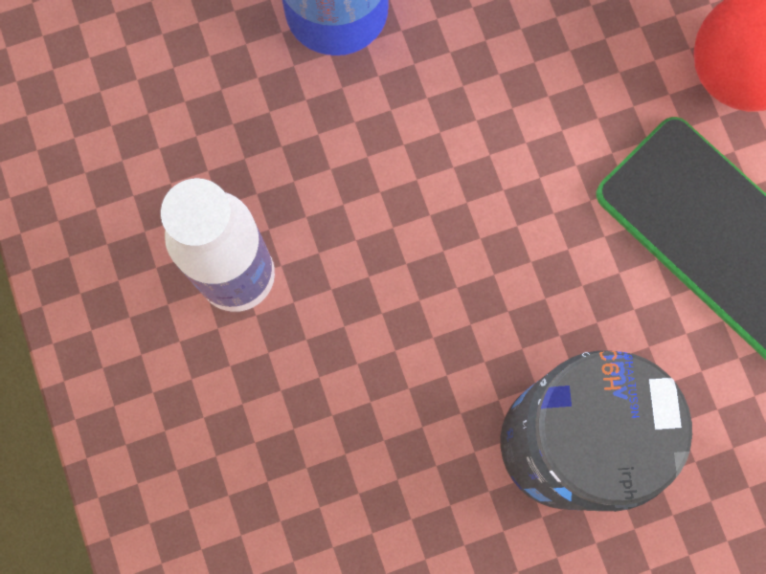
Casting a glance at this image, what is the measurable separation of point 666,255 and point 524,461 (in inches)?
6.44

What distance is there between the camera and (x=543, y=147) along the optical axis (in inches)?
23.85

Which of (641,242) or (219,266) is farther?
(641,242)

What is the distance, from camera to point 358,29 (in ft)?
1.935

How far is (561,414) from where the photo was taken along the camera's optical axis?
17.44 inches

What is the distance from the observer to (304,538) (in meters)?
0.564

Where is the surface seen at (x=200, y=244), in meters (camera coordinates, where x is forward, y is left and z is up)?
(0.462, 0.078, 0.018)

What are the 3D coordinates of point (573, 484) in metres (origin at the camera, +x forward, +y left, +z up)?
(0.438, -0.077, -0.080)

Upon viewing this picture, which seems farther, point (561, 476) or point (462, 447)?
point (462, 447)

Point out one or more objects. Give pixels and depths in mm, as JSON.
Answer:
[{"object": "jar", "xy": [597, 433], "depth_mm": 441}]

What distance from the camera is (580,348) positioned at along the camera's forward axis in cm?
58.4

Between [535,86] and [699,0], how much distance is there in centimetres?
11.0

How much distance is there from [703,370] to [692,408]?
22 mm

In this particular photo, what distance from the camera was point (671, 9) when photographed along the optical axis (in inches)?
24.49

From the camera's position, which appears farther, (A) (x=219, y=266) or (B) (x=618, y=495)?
(A) (x=219, y=266)

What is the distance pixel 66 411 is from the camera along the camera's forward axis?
577 mm

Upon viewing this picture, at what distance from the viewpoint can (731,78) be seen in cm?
56.7

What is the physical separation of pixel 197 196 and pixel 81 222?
0.516 ft
